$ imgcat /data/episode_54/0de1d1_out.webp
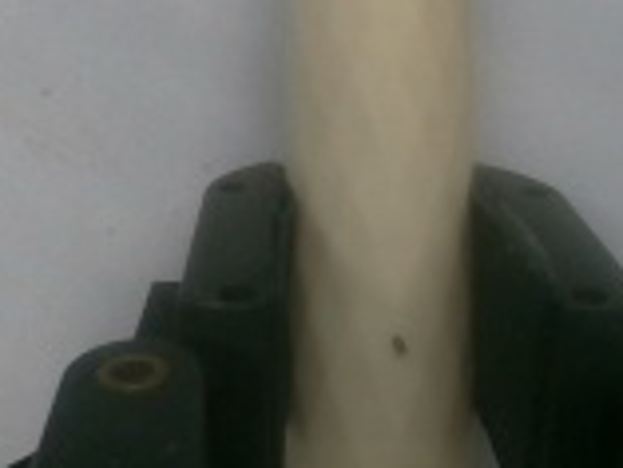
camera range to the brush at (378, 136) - 89 mm.
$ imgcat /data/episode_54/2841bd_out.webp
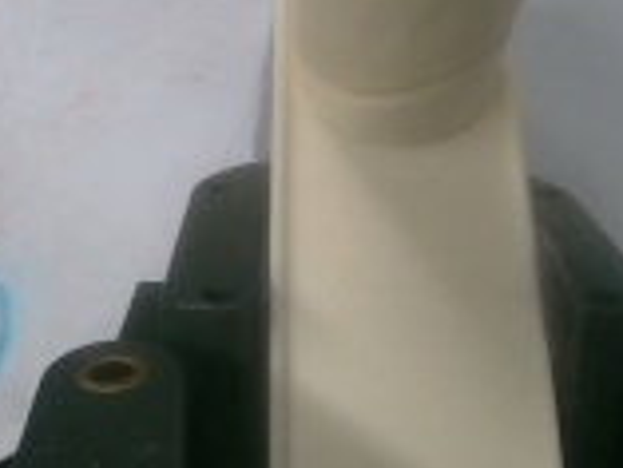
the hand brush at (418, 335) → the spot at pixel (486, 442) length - 12 mm.
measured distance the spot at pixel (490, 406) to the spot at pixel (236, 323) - 25 mm.
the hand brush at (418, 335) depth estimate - 84 mm.
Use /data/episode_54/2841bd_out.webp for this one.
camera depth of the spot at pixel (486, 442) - 79 mm.
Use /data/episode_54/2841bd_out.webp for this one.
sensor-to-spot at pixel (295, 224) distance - 91 mm.
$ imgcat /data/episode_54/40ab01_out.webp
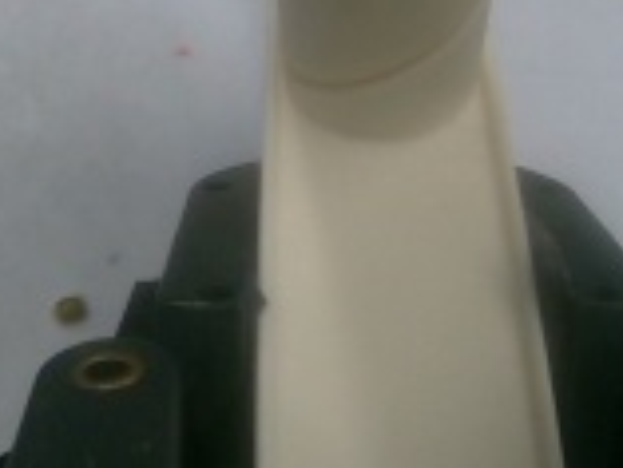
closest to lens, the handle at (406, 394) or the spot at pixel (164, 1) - The handle at (406, 394).
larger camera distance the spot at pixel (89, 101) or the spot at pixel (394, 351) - The spot at pixel (89, 101).
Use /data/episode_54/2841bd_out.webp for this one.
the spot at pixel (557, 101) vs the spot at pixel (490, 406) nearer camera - The spot at pixel (490, 406).
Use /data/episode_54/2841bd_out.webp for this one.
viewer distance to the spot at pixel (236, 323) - 80 mm.
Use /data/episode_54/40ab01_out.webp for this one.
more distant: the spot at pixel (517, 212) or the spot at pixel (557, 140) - The spot at pixel (557, 140).
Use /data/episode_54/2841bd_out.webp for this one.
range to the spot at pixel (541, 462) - 78 mm.
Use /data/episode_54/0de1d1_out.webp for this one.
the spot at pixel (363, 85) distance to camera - 90 mm.
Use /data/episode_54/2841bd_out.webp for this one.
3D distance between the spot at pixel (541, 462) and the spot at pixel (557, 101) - 105 mm.
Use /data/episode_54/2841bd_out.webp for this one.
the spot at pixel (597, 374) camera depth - 79 mm.
